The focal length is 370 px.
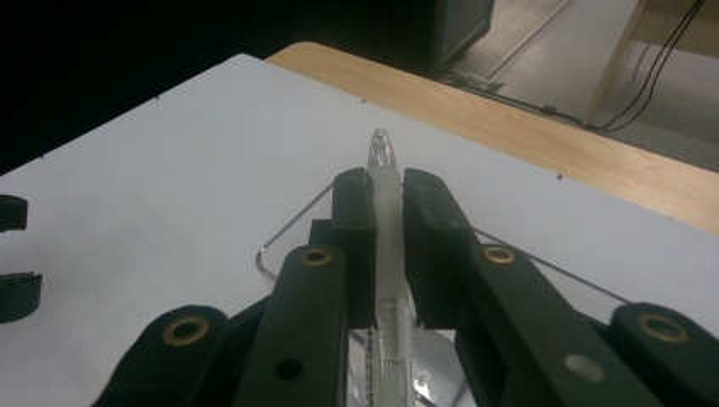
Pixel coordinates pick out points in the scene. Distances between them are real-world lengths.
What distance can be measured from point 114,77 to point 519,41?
6.315ft

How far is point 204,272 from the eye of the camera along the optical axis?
10.07 inches

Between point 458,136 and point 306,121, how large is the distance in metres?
0.149

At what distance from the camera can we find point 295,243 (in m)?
0.268

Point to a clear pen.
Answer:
(389, 246)

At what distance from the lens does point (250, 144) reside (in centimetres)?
35.0

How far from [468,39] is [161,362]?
199.7 cm

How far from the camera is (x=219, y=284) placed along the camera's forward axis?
24.9 centimetres

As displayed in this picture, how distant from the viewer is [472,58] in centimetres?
182.5

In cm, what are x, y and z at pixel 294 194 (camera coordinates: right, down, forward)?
(-5.3, -0.7, 30.2)

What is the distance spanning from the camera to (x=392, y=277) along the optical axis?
9.0 centimetres

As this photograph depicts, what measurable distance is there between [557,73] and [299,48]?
159.7 centimetres

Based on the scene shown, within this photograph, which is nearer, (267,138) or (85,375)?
(85,375)

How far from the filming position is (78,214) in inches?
11.78

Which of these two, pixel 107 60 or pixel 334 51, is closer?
pixel 334 51

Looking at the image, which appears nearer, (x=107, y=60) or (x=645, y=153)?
(x=645, y=153)

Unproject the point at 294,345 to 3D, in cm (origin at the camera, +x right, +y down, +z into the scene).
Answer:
(-0.9, 2.0, 5.3)

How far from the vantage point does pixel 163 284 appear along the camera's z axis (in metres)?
0.250
